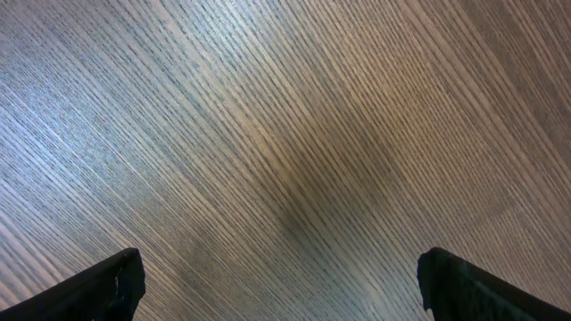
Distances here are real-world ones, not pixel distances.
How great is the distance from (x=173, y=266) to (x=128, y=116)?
0.083m

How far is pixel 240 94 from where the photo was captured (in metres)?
0.142

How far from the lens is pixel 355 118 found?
0.147 metres

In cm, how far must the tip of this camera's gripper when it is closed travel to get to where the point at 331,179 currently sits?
6.7

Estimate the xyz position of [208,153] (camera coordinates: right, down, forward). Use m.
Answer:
(-0.040, -0.004, 0.147)

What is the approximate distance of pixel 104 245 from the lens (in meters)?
0.154

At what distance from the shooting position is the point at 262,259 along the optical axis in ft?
0.523

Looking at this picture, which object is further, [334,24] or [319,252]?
[319,252]

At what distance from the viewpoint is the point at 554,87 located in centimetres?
14.9

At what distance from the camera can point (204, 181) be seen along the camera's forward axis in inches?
5.87

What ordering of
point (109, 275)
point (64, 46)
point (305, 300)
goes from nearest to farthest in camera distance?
point (109, 275)
point (64, 46)
point (305, 300)

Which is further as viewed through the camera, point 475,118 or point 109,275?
point 475,118

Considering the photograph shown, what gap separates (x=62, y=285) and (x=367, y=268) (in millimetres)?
141

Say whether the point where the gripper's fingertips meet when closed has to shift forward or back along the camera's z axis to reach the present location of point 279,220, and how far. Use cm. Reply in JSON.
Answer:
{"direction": "forward", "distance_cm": 6.0}

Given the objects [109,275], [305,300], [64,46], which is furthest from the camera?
[305,300]

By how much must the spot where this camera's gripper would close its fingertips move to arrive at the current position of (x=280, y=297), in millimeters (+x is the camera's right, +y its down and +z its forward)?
(-2, 44, 69)

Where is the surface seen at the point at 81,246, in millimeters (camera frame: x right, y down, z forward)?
(-109, 46, 153)

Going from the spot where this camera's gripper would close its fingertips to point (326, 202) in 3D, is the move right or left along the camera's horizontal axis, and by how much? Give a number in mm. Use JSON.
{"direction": "right", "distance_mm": 22}

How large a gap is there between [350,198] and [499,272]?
0.337ft

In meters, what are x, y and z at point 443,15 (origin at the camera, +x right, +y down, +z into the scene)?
(0.076, -0.071, 0.139)

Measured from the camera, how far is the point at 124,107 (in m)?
0.140

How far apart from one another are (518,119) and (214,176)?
16.2 cm

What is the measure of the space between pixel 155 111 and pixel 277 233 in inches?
3.46

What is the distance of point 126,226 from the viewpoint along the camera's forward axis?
0.498 feet

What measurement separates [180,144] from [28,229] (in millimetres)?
94

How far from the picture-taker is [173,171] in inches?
5.81
